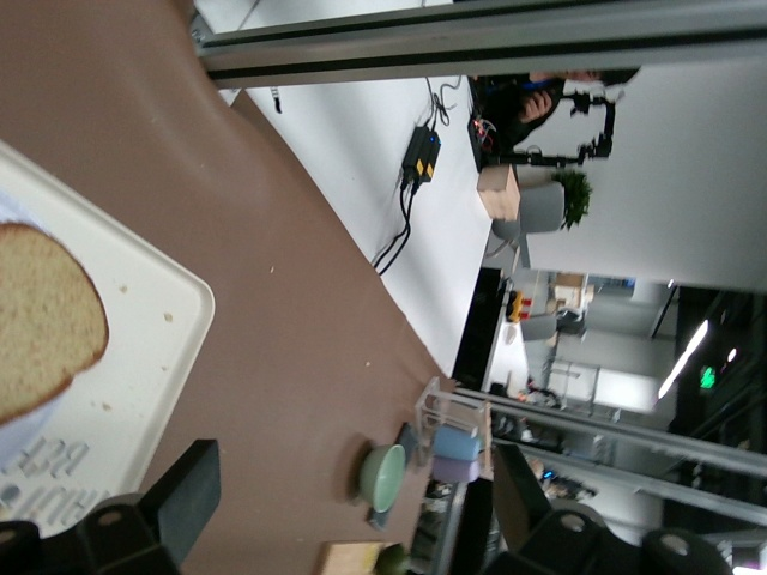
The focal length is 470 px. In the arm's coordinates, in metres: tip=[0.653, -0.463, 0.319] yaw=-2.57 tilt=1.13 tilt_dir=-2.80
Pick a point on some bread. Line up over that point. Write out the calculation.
Bread: at (42, 322)
Going straight down, the gripper lands: left of the image
Gap right in the image ≈ 0.027 m
Gap up in the image ≈ 0.011 m
Image right, in the arm's axes = (cos(yaw), sin(yaw)) = (cos(-2.57), sin(-2.57)) = (-0.841, -0.541)
Image up, in the arm's axes = (-sin(yaw), cos(yaw)) = (0.541, -0.841)
Move = gap right × image right + gap up × image up = 0.027 × (-0.841, -0.541) + 0.011 × (0.541, -0.841) = (-0.017, -0.024) m
Goal = tip + move = (0.653, -0.463) + (-0.017, -0.024) = (0.636, -0.487) m
Distance to move = √((-0.017)² + (-0.024)²) = 0.029 m
Lined up already (within 0.02 m)? 0.029 ≥ 0.02, so no
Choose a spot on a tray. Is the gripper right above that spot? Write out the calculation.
Tray: at (150, 337)
Going straight down, the gripper lands: left of the image
Gap right in the image ≈ 0.159 m
Gap up in the image ≈ -0.062 m
Image right, in the arm's axes = (cos(yaw), sin(yaw)) = (cos(-2.57), sin(-2.57)) = (-0.841, -0.541)
Image up, in the arm's axes = (-sin(yaw), cos(yaw)) = (0.541, -0.841)
Move = gap right × image right + gap up × image up = 0.159 × (-0.841, -0.541) + (-0.062) × (0.541, -0.841) = (-0.167, -0.034) m
Goal = tip + move = (0.653, -0.463) + (-0.167, -0.034) = (0.486, -0.497) m
Distance to move = √((-0.167)² + (-0.034)²) = 0.170 m
Lined up (within 0.02 m)? 0.170 ≥ 0.02, so no
